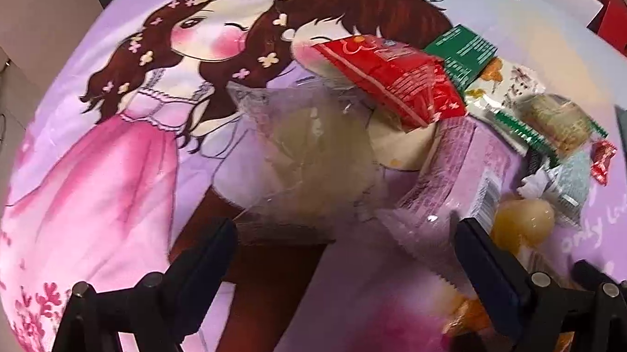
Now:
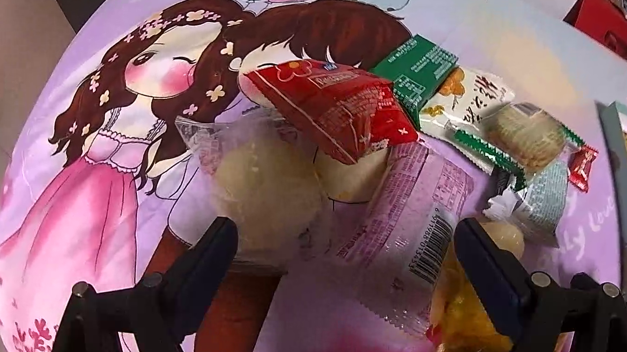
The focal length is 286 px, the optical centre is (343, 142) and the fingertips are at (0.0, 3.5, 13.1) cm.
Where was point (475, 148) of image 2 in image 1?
[513, 129]
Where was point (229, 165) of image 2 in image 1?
[287, 127]
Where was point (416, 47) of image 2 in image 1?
[460, 35]
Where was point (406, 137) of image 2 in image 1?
[456, 111]
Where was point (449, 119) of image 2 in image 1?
[489, 103]
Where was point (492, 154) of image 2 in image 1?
[528, 135]
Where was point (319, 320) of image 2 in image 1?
[363, 289]
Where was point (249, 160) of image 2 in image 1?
[309, 124]
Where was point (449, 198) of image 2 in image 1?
[495, 165]
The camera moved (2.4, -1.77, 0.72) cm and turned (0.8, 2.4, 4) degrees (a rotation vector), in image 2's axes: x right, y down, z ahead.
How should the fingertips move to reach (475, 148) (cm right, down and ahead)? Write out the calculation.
In image 1: (513, 129)
Lens distortion: too large to triangulate
Estimated depth ~ 16.2 cm
Right of the camera ~ 8.1 cm
Down from the camera ~ 0.4 cm
Offset = (right, down, depth) - fingertips = (8.1, 0.4, 16.2) - (0.0, 3.5, 13.1) = (8.1, -3.1, 3.1) cm
If I closed now, would that point be between the fingertips? no
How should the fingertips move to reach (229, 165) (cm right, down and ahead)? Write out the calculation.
In image 1: (287, 127)
Lens distortion: too large to triangulate
Estimated depth ~ 12.9 cm
Right of the camera ~ -5.5 cm
Down from the camera ~ 1.1 cm
Offset = (right, down, depth) - fingertips = (-5.5, 1.1, 12.9) - (0.0, 3.5, 13.1) = (-5.5, -2.4, -0.2) cm
If I closed now, would that point be between the fingertips? no
